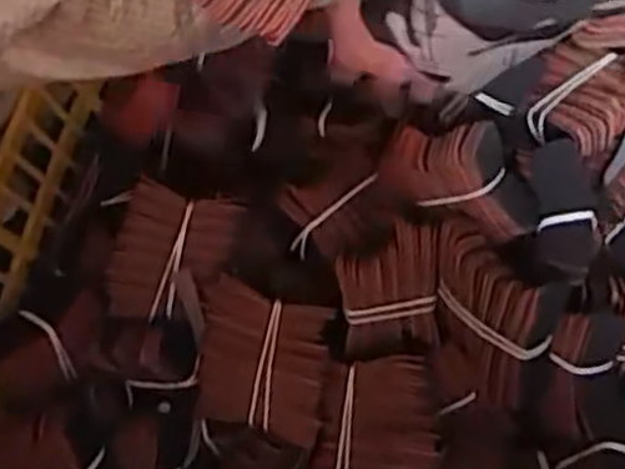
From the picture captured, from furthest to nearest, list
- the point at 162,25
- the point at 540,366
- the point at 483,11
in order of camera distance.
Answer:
the point at 540,366, the point at 162,25, the point at 483,11

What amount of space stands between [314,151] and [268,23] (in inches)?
9.00

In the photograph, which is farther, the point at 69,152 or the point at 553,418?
the point at 69,152

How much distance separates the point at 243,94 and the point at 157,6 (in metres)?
0.16

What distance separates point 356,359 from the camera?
52.1 cm

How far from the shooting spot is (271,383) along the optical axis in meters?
0.50

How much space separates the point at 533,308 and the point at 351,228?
0.12 meters

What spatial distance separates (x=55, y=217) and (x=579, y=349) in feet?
1.07

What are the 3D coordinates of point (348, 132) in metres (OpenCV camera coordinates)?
(0.024, -0.066, 0.579)

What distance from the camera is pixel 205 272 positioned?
532 mm

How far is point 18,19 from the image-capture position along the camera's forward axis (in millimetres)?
337

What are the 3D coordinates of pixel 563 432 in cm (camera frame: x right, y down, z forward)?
(14.1, 11.1, 49.6)

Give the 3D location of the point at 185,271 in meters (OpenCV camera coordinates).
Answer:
(-0.075, 0.022, 0.524)

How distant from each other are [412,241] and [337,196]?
61 mm

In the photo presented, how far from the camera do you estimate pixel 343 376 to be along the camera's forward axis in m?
0.52

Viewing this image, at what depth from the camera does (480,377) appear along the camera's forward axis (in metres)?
0.50

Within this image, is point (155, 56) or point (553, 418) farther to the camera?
point (553, 418)

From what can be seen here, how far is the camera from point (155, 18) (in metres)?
0.36

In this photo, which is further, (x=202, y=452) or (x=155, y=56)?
(x=202, y=452)

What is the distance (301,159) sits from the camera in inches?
22.68

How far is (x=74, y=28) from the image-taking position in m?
0.35

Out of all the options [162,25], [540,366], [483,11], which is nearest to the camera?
[483,11]

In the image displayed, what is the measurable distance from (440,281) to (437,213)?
0.147 ft
